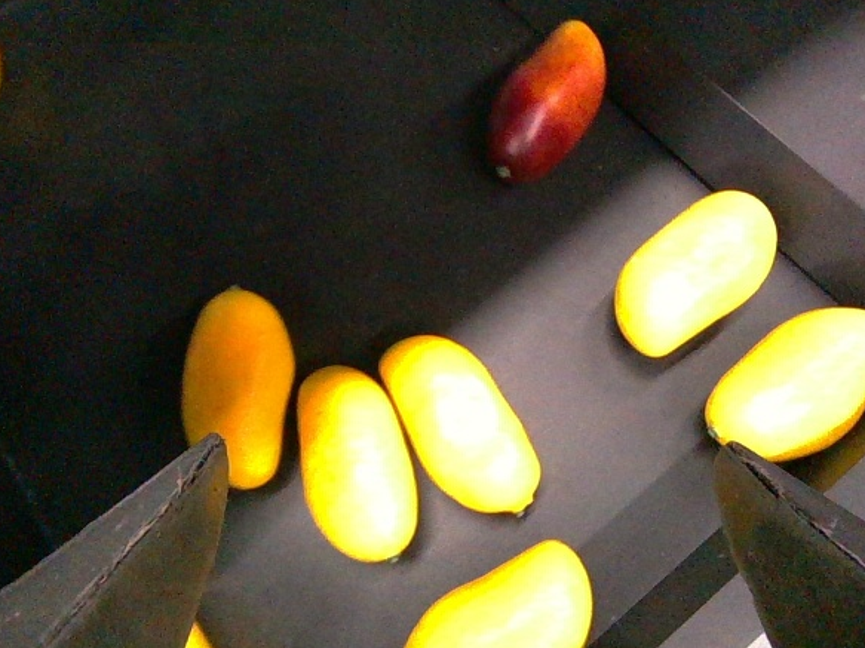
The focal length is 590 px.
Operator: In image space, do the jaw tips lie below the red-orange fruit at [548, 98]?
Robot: yes
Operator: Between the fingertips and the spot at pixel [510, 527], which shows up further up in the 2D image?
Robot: the fingertips
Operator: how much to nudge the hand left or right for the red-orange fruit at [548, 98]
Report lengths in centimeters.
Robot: right: 7.1 centimetres
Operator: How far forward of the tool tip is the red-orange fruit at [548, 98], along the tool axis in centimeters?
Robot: 32.0 centimetres
